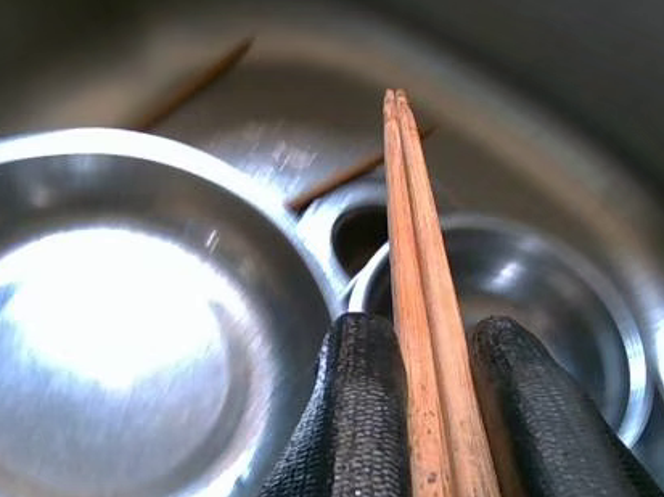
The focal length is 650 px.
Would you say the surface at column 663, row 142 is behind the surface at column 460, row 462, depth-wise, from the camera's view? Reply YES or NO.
YES

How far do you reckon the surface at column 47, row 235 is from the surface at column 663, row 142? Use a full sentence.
distance from the surface at column 47, row 235 to the surface at column 663, row 142 is roughly 32.2 centimetres

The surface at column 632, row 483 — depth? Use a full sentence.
In camera coordinates, the surface at column 632, row 483 has a depth of 6.2 centimetres.

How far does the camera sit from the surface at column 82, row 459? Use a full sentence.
The camera sees the surface at column 82, row 459 at a depth of 25.5 centimetres.

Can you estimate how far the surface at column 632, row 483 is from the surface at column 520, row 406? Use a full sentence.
The straight-line distance between the surface at column 520, row 406 and the surface at column 632, row 483 is 1.5 centimetres.

